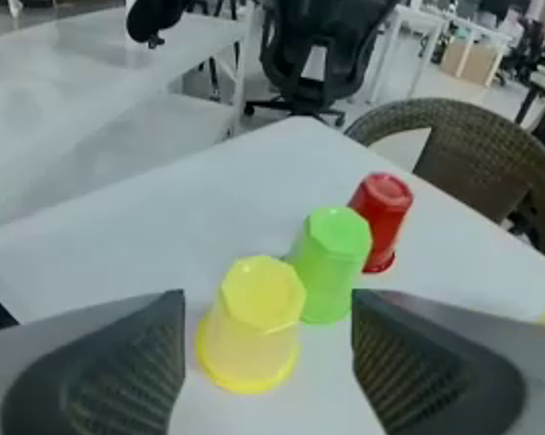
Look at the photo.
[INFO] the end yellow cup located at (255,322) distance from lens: 16.5 cm
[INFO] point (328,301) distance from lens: 23.5 cm
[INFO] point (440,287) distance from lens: 29.1 cm
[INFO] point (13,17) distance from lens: 198.5 cm
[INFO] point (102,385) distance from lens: 6.4 cm
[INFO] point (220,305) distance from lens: 17.4 cm
